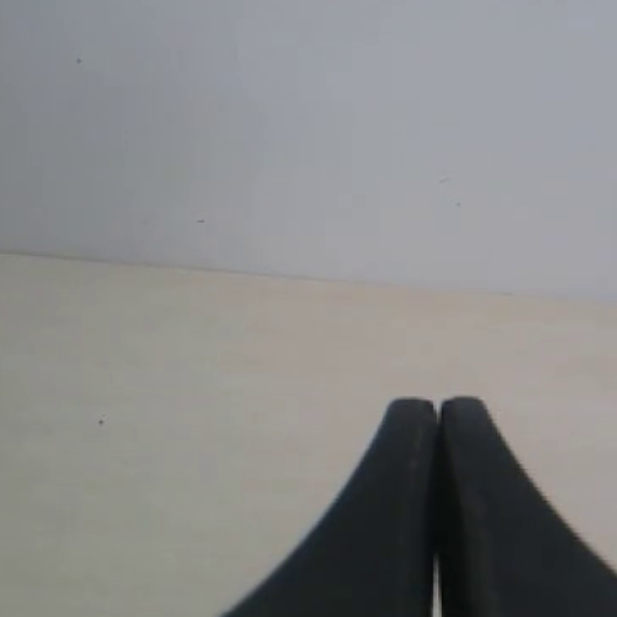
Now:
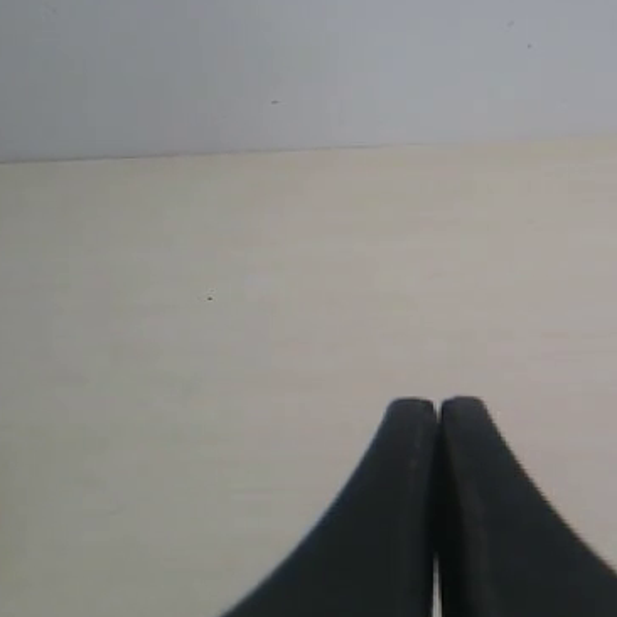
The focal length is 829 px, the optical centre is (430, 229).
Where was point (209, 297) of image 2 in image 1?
[105, 423]
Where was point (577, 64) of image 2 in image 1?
[503, 231]
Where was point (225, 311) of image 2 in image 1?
[119, 440]
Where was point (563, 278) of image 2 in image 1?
hidden
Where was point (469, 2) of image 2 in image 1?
[410, 160]
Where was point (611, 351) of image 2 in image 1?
hidden
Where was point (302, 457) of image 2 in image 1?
[178, 616]
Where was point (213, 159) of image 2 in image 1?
[131, 272]
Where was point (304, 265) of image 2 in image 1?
[209, 399]
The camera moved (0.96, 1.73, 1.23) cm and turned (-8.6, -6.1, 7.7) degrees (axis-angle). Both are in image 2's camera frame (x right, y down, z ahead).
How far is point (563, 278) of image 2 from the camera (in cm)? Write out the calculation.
Same point in image 1: hidden, so can't triangulate
Depth by eye ≈ 50.4 cm
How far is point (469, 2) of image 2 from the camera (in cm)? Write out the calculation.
Same point in image 1: (410, 160)
Lens distortion: small
Corrected for the turn = (410, 160) rotated by (8.6, 6.1, -7.7) degrees = (481, 29)
Parallax in y = 29 − 2 = 27 px
Pixels from centre = 29 − 229 = -200 px
Depth = (focal length × move down − pixels from centre × move ahead) / parallax = (829 × 1.73 − (-200) × 1.23) / 27 = (1434.17 − (-246)) / 27 = 1680.17 / 27 = 62.2 cm
